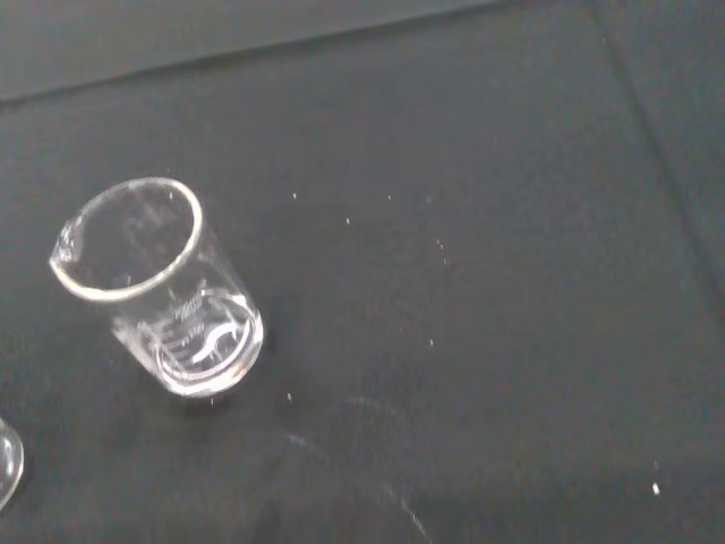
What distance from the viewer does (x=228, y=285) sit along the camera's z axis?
1.111 feet

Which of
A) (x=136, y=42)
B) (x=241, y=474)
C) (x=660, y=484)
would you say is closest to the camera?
(x=660, y=484)

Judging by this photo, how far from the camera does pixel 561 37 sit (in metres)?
0.489

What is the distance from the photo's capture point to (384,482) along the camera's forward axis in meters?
0.322

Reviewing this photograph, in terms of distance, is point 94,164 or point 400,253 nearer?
point 400,253

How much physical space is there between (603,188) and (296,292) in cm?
18.7

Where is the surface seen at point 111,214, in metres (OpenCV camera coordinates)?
(-0.122, -0.028, 0.335)

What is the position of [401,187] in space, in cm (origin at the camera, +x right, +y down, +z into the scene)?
(2.3, -5.4, 43.3)

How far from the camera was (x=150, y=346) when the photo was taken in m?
0.327

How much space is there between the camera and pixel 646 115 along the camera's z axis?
1.411 ft

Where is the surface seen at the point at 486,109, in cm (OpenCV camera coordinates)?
(8.0, -10.9, 46.1)

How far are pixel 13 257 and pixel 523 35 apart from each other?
1.258 ft

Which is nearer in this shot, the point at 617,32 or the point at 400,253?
the point at 400,253

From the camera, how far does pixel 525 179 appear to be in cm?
41.7

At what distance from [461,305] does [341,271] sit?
75 mm

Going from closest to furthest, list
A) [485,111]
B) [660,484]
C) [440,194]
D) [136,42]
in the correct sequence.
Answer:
1. [660,484]
2. [440,194]
3. [485,111]
4. [136,42]

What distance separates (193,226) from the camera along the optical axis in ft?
1.070

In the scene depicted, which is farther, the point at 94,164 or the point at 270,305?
the point at 94,164

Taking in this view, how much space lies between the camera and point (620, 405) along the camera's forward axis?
12.72 inches

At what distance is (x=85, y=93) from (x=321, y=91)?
0.200 metres

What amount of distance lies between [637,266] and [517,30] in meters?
0.223

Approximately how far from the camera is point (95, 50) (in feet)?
1.954

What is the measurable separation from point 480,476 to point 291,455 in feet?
0.301
